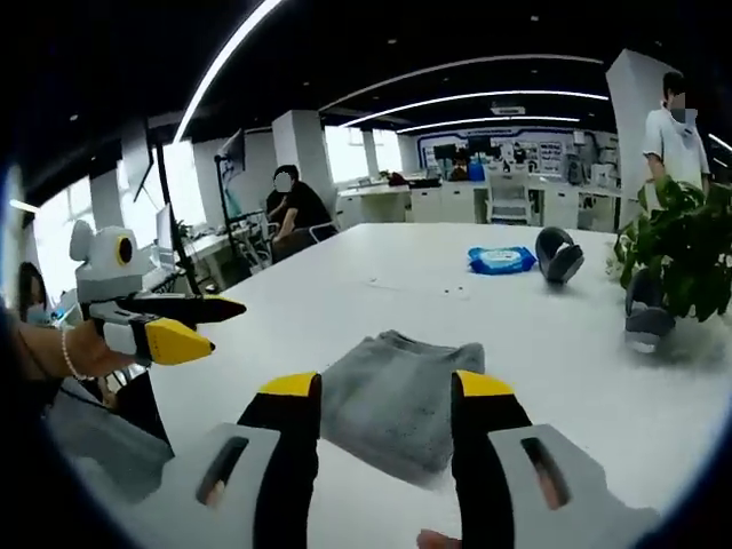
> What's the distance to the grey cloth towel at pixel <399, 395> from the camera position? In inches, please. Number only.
9.9
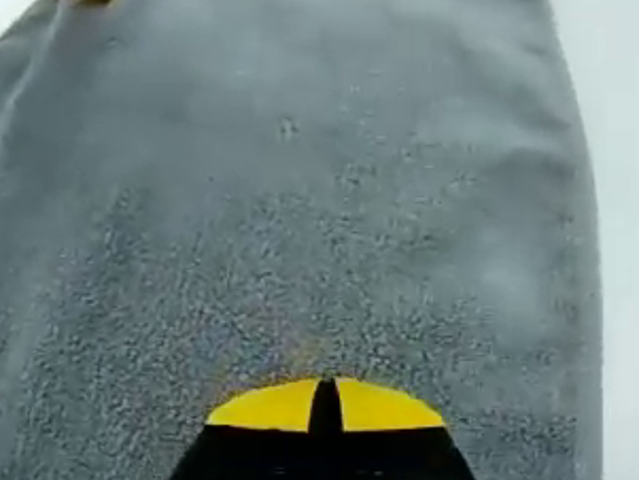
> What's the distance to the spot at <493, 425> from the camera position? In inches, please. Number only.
4.6
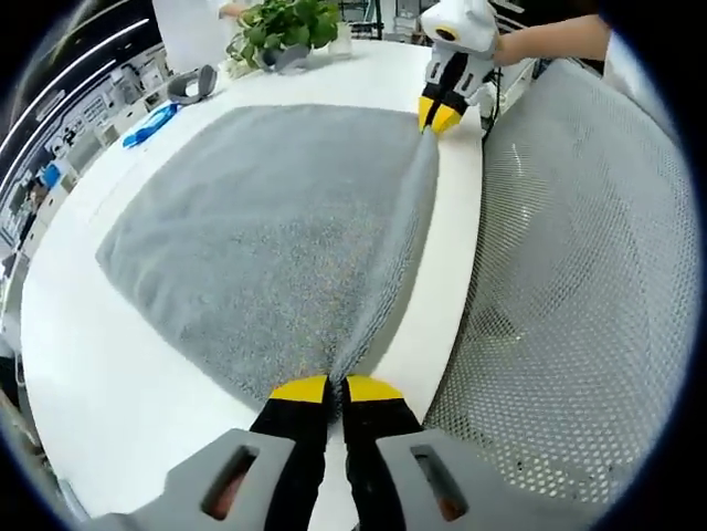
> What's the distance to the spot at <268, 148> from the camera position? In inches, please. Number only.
9.0
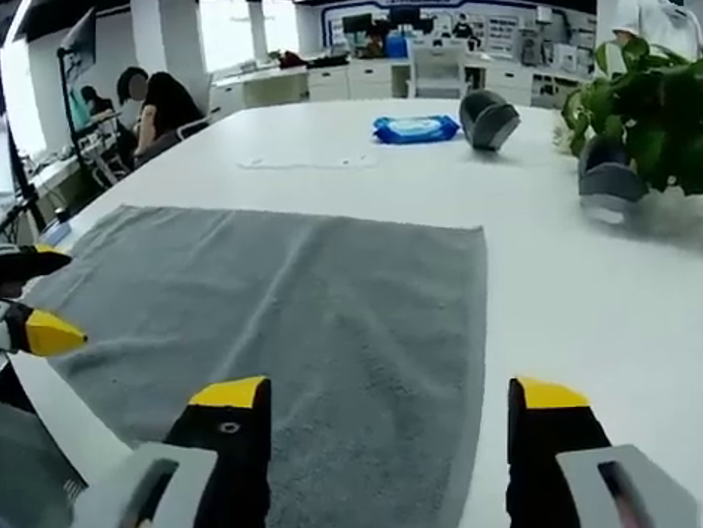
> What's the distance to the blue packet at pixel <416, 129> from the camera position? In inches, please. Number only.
23.6
